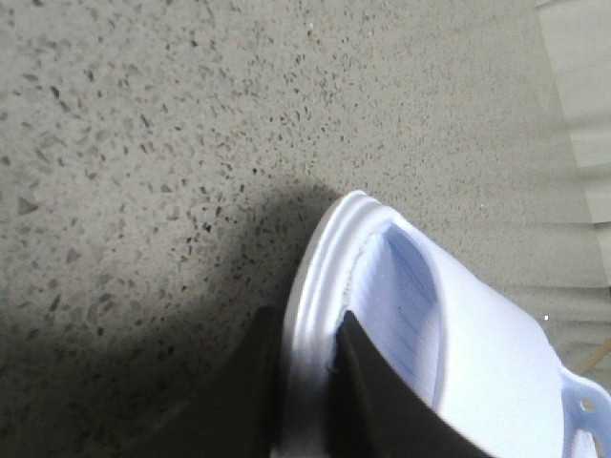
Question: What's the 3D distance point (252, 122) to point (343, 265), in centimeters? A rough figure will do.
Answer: Estimated: 6 cm.

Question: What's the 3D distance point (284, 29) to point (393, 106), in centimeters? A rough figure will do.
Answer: Estimated: 8 cm.

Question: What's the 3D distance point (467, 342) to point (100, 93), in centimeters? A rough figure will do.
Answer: Estimated: 13 cm.

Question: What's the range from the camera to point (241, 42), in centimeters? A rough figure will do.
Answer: It's roughly 15 cm from the lens.

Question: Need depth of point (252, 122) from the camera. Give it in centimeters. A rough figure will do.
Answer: 15 cm from the camera.

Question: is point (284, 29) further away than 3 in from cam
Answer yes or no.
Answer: Yes.

